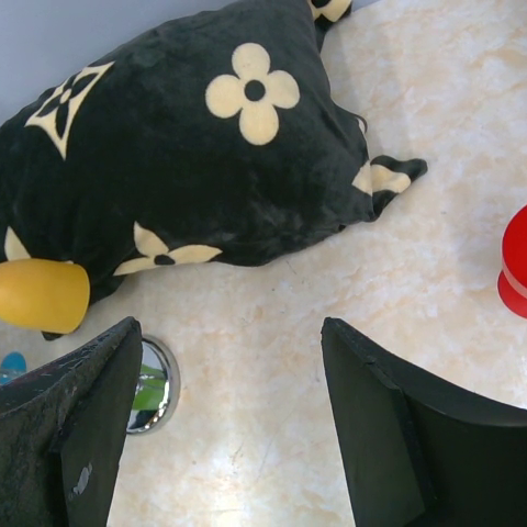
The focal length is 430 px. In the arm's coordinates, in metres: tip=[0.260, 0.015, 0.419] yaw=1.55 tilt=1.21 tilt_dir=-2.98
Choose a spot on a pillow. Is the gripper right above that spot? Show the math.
Pillow: at (199, 145)
Going straight down, the gripper lands at: (389, 376)
Gap right in the picture ≈ -0.153 m
Gap up in the picture ≈ 0.241 m
Picture right, in the arm's axes = (cos(yaw), sin(yaw)) = (cos(1.55), sin(1.55)) = (0.021, 1.000)
Picture up, in the arm's axes = (-sin(yaw), cos(yaw)) = (-1.000, 0.021)
Move = gap right × picture right + gap up × picture up = -0.153 × (0.021, 1.000) + 0.241 × (-1.000, 0.021) = (-0.244, -0.148) m
Goal = tip + move = (0.260, 0.015) + (-0.244, -0.148) = (0.016, -0.133) m
Distance to move = √((-0.244)² + (-0.148)²) = 0.285 m
Lined up (within 0.02 m)? 0.285 ≥ 0.02, so no
